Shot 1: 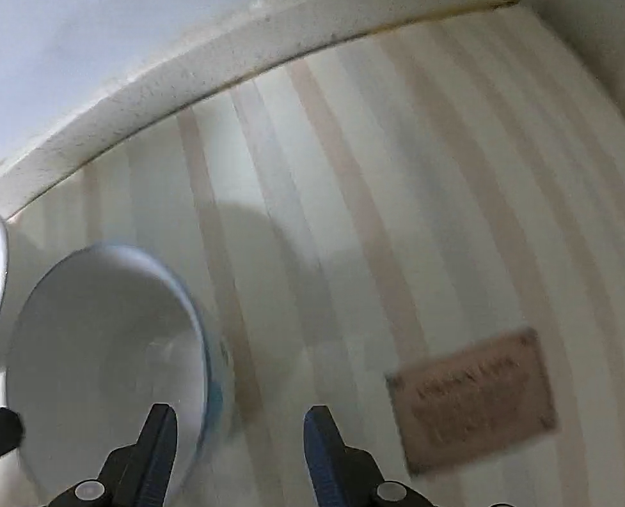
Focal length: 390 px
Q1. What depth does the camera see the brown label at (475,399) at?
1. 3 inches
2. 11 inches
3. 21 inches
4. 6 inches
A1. 4

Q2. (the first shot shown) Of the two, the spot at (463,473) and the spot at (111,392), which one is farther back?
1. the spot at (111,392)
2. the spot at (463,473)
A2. 1

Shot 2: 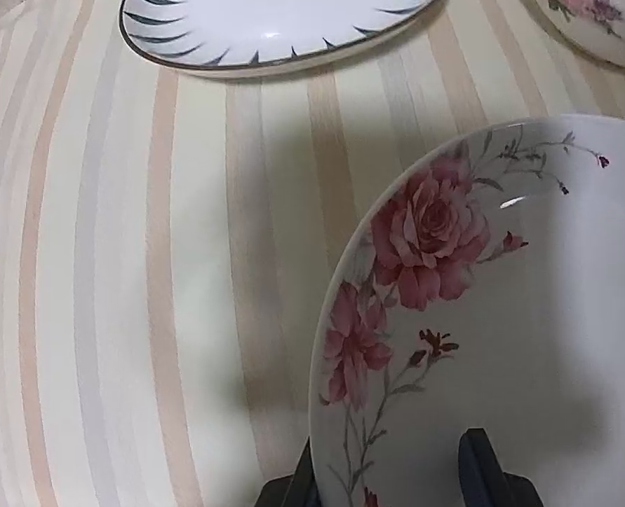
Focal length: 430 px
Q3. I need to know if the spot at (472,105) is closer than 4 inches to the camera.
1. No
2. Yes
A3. 1

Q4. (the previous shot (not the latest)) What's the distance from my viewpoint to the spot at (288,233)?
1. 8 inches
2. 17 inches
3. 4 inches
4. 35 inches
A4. 1

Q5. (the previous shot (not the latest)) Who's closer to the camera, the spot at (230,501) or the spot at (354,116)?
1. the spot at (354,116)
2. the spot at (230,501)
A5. 2

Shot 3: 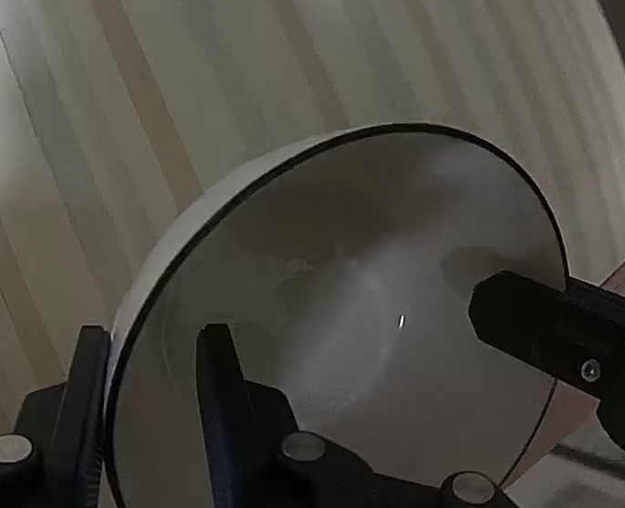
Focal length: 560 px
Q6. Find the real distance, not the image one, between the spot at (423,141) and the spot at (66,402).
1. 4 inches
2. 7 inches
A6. 1

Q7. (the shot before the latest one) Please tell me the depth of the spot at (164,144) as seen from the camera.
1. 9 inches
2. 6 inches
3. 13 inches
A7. 1

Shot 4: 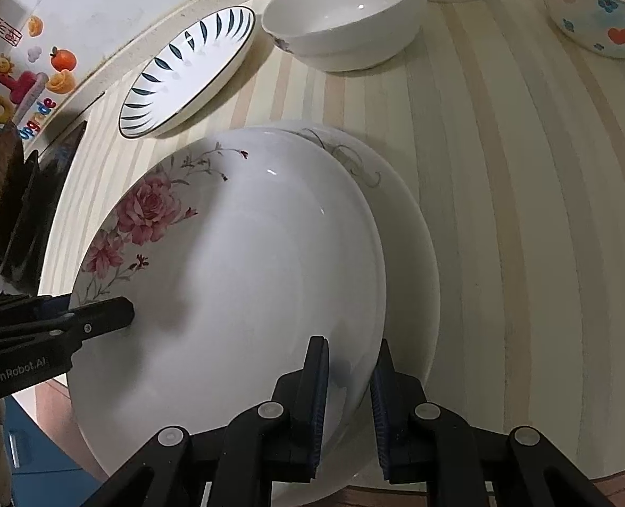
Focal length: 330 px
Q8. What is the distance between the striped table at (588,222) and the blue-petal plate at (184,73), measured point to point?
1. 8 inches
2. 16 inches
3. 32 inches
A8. 2

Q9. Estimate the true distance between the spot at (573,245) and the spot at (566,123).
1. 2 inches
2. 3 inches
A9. 2

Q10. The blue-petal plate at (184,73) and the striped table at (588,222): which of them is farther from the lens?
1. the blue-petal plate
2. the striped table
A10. 1

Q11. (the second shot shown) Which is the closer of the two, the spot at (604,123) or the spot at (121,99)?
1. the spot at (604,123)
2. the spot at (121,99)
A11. 1

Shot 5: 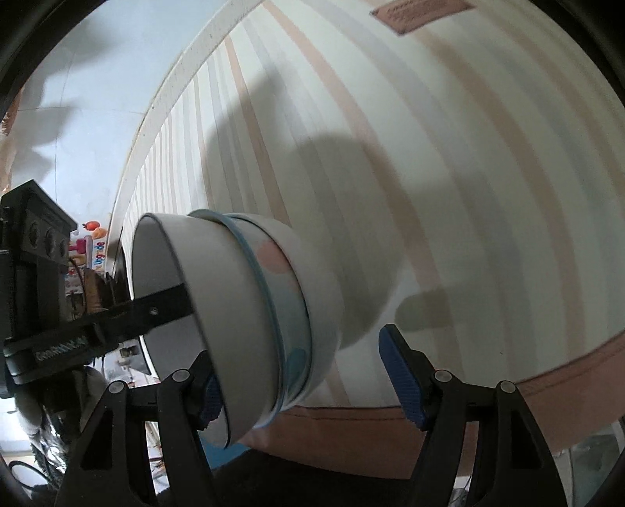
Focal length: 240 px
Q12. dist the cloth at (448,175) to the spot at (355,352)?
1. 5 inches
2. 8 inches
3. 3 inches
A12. 1

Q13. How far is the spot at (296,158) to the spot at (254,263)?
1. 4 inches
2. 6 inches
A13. 1

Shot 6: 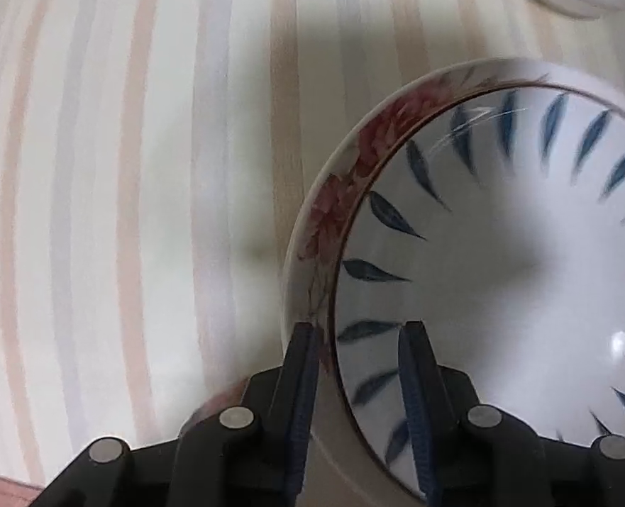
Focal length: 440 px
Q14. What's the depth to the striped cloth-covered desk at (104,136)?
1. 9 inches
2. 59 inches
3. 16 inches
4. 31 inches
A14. 1

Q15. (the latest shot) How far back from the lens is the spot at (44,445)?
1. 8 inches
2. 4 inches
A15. 1

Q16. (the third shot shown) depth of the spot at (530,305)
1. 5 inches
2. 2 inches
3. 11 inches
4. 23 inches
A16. 1

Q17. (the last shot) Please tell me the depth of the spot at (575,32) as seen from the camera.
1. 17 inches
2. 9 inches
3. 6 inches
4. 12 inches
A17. 2

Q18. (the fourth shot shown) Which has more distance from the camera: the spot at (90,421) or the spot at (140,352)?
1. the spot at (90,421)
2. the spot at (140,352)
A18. 2

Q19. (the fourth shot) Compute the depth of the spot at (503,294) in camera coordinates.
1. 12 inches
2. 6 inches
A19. 2

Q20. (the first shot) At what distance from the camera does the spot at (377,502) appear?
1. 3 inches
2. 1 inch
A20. 1

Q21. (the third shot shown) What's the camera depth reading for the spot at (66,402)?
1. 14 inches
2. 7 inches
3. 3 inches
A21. 3

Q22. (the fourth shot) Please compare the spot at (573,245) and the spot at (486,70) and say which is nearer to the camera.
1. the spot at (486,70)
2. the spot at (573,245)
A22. 2

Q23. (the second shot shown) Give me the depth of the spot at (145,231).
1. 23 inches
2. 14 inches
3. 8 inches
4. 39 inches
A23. 3

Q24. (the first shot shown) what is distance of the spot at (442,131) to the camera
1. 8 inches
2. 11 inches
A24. 1

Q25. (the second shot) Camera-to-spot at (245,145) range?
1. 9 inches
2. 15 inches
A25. 1

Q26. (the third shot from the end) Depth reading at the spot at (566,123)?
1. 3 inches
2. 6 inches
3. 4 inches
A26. 2

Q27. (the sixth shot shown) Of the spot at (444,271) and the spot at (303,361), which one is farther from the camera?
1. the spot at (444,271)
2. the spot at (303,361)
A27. 1

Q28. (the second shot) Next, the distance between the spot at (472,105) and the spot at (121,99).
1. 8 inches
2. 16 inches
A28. 1

